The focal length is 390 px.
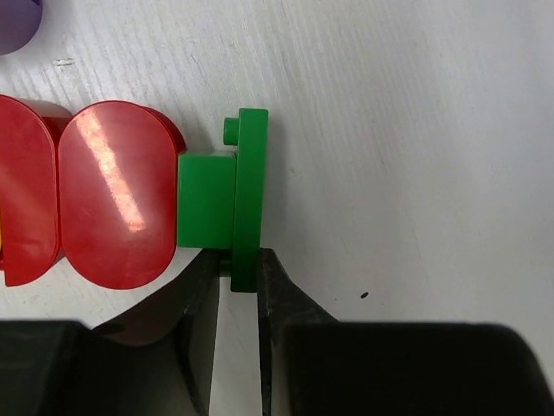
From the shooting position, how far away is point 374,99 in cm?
16.8

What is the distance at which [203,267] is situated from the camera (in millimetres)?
119

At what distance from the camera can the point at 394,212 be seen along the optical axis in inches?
6.99

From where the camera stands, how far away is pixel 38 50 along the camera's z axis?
0.476 ft

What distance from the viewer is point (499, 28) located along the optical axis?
0.172 m

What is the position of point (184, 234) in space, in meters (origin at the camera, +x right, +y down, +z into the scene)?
(-0.031, 0.009, 0.131)

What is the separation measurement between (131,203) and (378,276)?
11.3 centimetres

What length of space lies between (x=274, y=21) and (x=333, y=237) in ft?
0.305

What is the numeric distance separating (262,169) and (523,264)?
5.57 inches

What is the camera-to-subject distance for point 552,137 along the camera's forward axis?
0.184 m

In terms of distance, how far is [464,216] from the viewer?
0.183 meters

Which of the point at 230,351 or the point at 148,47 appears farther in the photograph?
the point at 230,351

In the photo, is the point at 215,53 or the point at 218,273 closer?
the point at 218,273

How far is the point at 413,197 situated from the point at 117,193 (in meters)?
0.124

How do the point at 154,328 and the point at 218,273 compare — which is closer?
the point at 154,328

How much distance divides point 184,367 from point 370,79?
0.139 m

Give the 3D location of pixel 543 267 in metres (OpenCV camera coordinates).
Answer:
(0.128, 0.029, 0.194)

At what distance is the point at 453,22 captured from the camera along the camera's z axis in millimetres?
169

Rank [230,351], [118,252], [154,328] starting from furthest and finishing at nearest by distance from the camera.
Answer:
[230,351] → [118,252] → [154,328]

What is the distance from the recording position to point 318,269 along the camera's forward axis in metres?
0.176

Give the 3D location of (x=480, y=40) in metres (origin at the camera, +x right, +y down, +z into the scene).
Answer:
(0.086, -0.071, 0.172)

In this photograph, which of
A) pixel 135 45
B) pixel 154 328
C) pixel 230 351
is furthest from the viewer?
pixel 230 351

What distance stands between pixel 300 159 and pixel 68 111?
94mm
